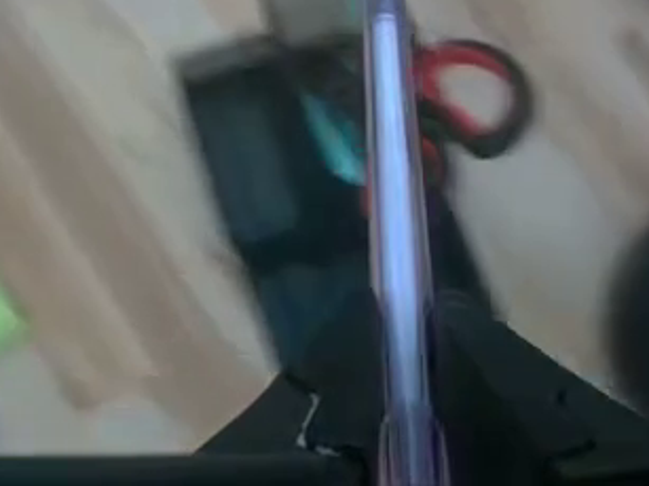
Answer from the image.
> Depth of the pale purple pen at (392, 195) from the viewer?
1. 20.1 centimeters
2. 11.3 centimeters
2.
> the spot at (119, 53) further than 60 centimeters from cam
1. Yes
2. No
2.
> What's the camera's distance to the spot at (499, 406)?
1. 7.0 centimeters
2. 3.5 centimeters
1.
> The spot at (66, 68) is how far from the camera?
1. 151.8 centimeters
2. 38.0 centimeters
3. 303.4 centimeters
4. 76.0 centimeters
2.
